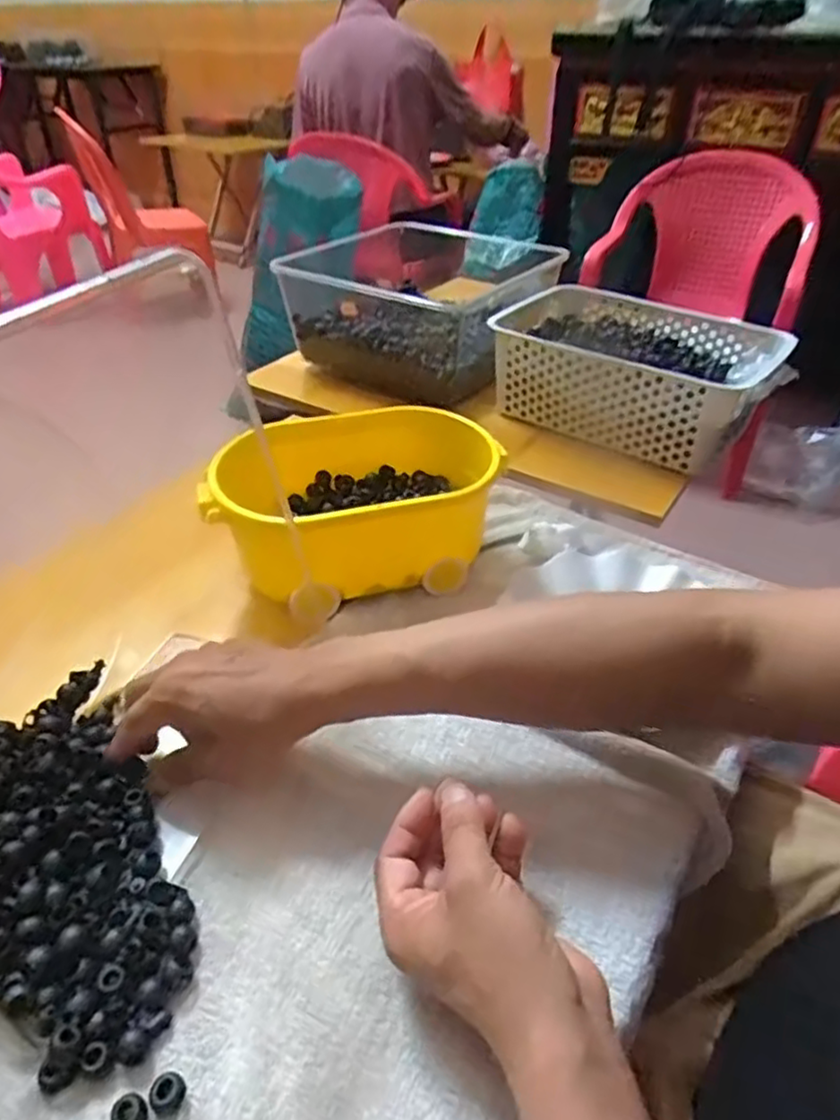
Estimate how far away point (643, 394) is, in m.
0.789
